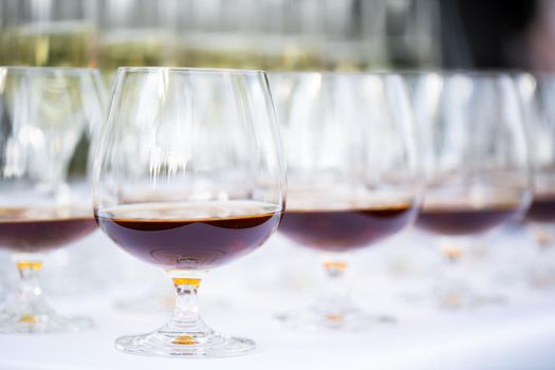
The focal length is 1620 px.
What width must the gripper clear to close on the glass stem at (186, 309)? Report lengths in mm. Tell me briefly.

12 millimeters wide.

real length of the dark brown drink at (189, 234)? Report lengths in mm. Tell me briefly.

It measures roughly 81 millimeters.

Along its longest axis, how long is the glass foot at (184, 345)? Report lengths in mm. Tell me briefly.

Somewhere around 67 millimeters.

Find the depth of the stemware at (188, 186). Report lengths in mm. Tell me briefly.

About 774 millimeters from the camera.

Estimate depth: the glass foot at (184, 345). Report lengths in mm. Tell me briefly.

770 millimeters or so.

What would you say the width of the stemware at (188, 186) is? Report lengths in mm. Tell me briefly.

That'd be about 91 millimeters.

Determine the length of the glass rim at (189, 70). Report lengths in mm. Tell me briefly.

Approximately 70 millimeters.

